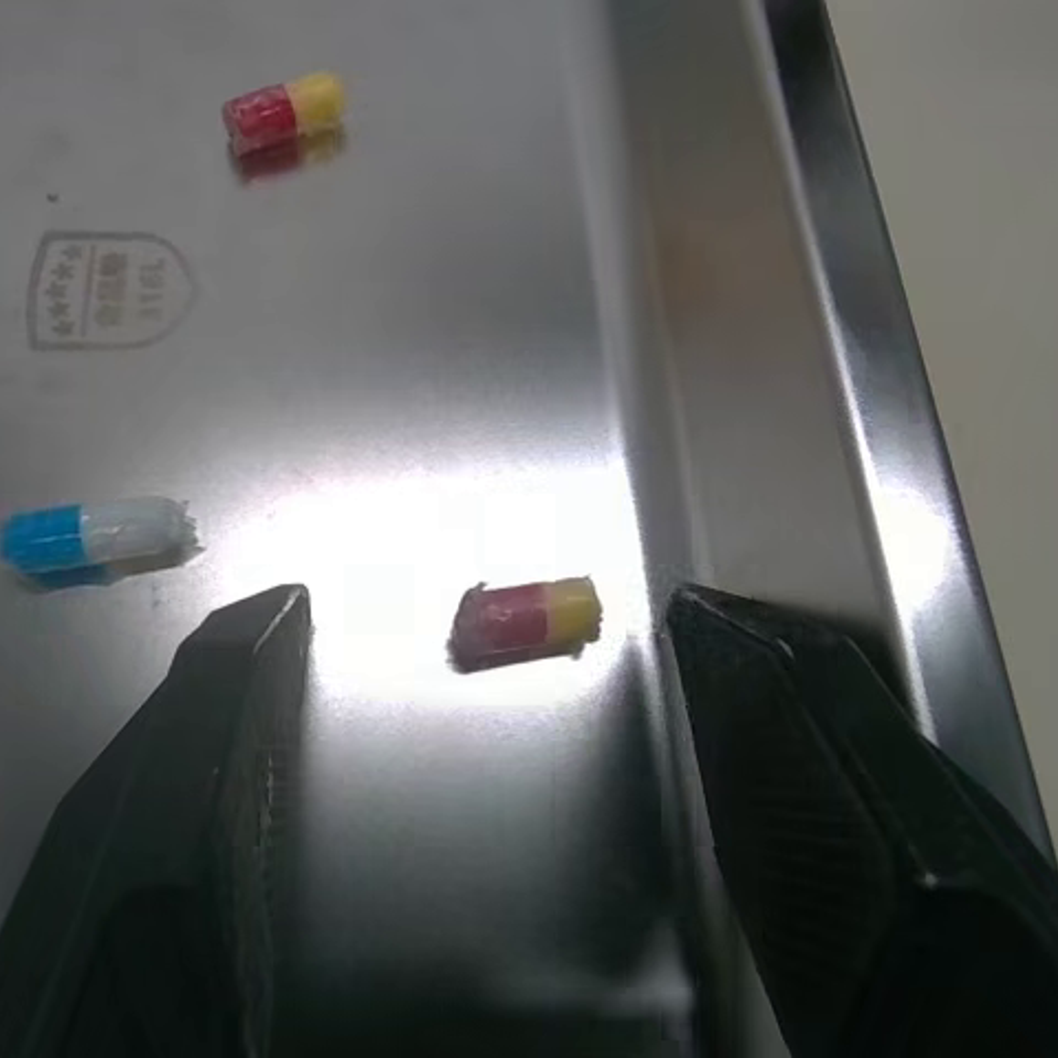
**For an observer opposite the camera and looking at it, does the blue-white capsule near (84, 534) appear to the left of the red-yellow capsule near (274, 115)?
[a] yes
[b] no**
[b] no

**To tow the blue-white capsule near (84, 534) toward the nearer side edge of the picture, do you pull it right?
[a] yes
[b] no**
[b] no

